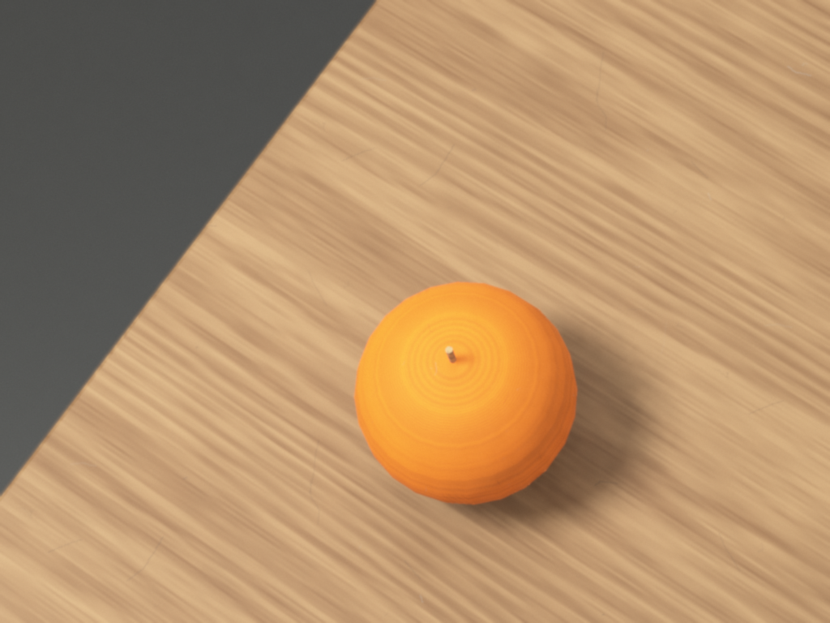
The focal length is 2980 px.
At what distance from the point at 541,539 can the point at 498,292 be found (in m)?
0.093

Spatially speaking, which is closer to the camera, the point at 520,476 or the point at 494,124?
the point at 520,476

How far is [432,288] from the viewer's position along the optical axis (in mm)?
1037

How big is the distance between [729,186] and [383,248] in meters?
0.129

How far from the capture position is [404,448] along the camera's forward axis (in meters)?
1.015

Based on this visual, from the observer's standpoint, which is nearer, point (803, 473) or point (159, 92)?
point (803, 473)

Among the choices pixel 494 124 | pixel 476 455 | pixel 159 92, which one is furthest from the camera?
pixel 159 92

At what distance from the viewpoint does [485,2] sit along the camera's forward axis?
1.132 metres

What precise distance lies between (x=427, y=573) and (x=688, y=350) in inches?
4.87

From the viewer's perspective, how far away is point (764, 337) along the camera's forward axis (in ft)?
3.511

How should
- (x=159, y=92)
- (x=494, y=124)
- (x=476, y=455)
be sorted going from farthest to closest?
1. (x=159, y=92)
2. (x=494, y=124)
3. (x=476, y=455)

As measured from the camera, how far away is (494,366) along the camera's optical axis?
1.006 m

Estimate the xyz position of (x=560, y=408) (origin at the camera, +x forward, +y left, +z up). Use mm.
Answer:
(1020, -50, -33)

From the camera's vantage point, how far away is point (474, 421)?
3.294ft

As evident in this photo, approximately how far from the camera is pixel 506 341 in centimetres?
101.1

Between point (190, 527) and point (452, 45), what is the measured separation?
209mm

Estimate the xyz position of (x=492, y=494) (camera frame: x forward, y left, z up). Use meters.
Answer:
(1.026, -0.027, -0.063)

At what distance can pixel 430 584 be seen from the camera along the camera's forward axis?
1.056 m

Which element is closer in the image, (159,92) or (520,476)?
(520,476)

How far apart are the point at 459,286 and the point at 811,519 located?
0.149m

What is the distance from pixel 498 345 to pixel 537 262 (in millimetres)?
90

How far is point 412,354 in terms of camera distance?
101.2 cm

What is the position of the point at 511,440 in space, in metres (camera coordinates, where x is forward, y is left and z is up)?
(1.008, -0.033, -0.044)
